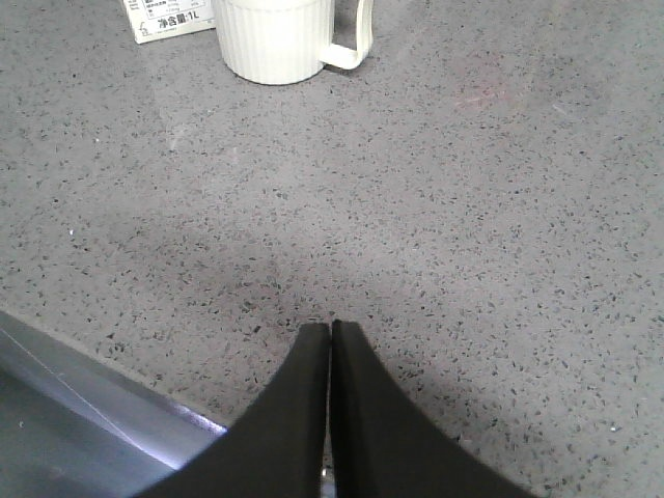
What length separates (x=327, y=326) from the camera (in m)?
0.109

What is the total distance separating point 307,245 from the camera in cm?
26.1

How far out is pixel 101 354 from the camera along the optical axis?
8.88 inches

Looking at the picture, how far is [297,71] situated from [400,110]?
0.071 m

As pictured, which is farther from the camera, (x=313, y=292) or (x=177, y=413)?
(x=313, y=292)

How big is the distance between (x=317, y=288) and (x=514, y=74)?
0.712 ft

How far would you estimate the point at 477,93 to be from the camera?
339 millimetres

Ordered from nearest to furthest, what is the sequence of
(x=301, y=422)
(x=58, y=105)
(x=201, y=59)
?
(x=301, y=422)
(x=58, y=105)
(x=201, y=59)

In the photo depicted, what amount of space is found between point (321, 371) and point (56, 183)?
0.809 feet

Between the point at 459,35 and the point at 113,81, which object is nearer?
the point at 113,81

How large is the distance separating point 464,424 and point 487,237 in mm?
100

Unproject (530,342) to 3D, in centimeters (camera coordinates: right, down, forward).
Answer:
(9.2, 4.8, 23.3)

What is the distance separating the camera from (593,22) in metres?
0.391

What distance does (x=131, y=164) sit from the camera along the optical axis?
0.951 ft

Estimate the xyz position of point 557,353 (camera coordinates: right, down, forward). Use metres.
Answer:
(0.102, 0.052, 0.230)

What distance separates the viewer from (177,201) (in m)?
0.276

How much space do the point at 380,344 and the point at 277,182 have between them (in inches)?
4.37

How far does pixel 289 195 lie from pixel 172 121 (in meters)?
0.092

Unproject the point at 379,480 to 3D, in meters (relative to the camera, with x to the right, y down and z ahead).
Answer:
(0.006, 0.027, 0.057)

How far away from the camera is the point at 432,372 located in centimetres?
22.3

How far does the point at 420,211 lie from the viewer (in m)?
0.278

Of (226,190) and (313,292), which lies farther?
(226,190)

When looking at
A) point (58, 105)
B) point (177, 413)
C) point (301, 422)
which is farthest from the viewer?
point (58, 105)
